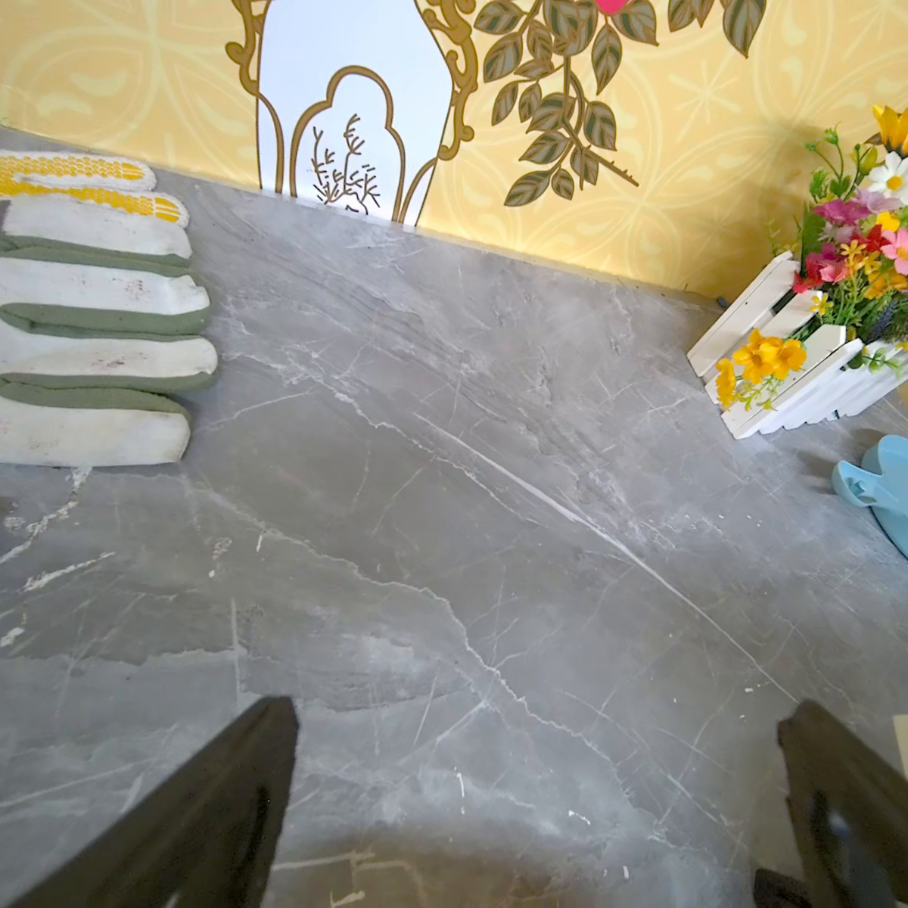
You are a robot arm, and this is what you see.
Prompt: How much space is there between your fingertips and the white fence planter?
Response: 40.8 cm

